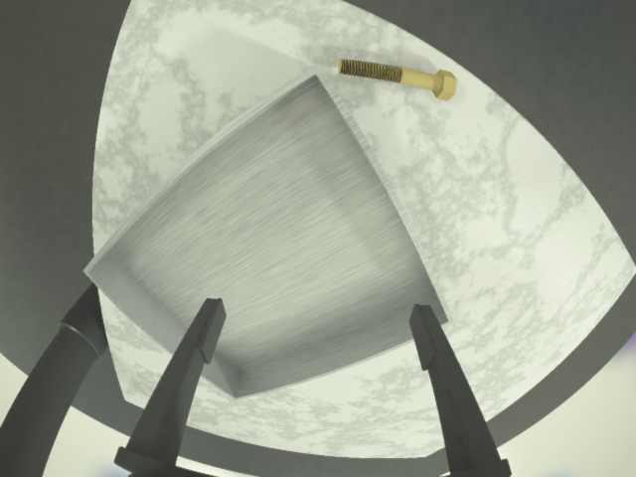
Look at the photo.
How far is the bolt at column 402, row 76 away from the tray at column 275, row 247? 16.2cm
How far away does pixel column 6, row 260 sit from the point where this was shot? 113.0cm
Can you tell me whether the tray at column 275, row 247 or the bolt at column 402, row 76 is closer to the camera? the bolt
